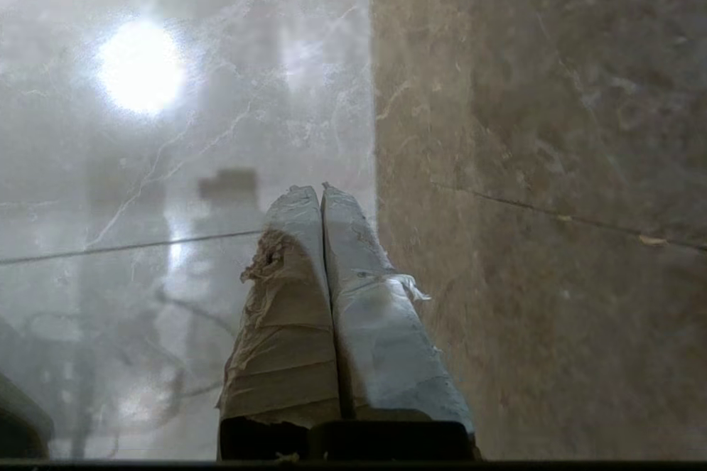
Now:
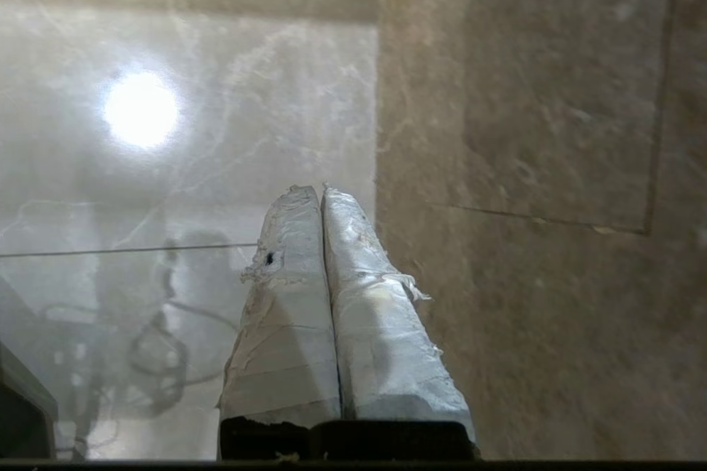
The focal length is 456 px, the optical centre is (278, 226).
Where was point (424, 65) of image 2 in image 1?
[425, 15]
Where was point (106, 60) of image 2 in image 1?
[51, 37]
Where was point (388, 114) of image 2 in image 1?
[386, 74]
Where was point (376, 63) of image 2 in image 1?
[371, 13]
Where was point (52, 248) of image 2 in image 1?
[17, 255]
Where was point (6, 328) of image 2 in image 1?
out of view
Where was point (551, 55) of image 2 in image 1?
[585, 2]
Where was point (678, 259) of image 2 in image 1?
out of view
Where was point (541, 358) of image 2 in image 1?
[567, 381]
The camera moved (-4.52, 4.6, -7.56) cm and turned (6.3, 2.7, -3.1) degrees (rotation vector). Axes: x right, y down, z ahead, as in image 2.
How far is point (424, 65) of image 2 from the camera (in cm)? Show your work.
Same point in image 1: (425, 15)
Lens distortion: small
With the camera's turn undone = (425, 15) rotated by (-6.3, -2.7, 3.1) degrees = (405, 83)
Parallax in x = 405 - 424 = -19 px
Pixels from centre = 405 - 278 = 127 px
Depth = (focal length * move right - pixels from centre * move ahead) / parallax = (456 * (-4.52) - 127 * (-7.56)) / (-19) = (-2061.12 - (-960.12)) / (-19) = -1101 / (-19) = 57.9 cm
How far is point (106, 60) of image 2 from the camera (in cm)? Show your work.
Same point in image 1: (51, 37)
Lens distortion: small
With the camera's turn undone = (51, 37) rotated by (-6.3, -2.7, 3.1) degrees = (42, 78)
Parallax in x = 42 - 106 = -64 px
Pixels from centre = 42 - 278 = -236 px
Depth = (focal length * move right - pixels from centre * move ahead) / parallax = (456 * (-4.52) - (-236) * (-7.56)) / (-64) = (-2061.12 - 1784.16) / (-64) = -3845.28 / (-64) = 60.1 cm
